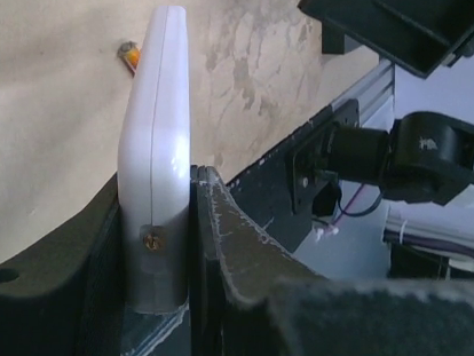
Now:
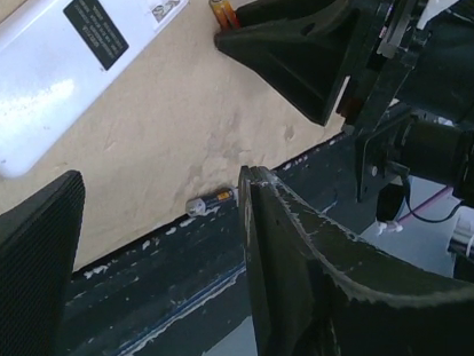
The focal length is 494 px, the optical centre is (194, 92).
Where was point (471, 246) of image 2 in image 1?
[403, 234]
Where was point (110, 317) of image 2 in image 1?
out of view
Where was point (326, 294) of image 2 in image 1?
on the gripper
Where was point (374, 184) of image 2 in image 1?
[307, 195]
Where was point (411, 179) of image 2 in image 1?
[340, 182]
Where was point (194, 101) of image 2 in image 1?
[117, 148]
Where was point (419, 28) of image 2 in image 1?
moved
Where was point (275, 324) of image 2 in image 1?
on the gripper
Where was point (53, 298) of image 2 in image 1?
on the gripper
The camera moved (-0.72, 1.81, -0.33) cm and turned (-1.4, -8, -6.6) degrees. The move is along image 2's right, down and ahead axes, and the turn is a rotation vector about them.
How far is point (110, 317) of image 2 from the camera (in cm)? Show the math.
In image 1: out of view, so can't triangulate
Depth by eye ~ 28.4 cm
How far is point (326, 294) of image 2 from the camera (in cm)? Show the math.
In image 1: it moves with the camera, so can't triangulate
Depth by eye ~ 6.1 cm
